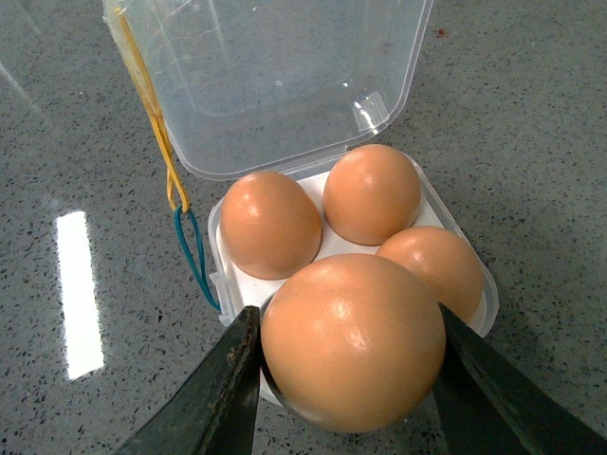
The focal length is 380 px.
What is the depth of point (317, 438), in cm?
15.2
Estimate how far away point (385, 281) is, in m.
0.08
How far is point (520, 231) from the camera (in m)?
0.20
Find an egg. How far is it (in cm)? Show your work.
Pixel: (353, 326)
Edges: (265, 361), (443, 323)
Span in the image = √((443 - 265)² + (361 - 323)²) = 182 px
Actual span ≈ 4.0 cm
Depth = focal length × actual span / span in the image = 380 × 4.0 / 182 = 8.4 cm
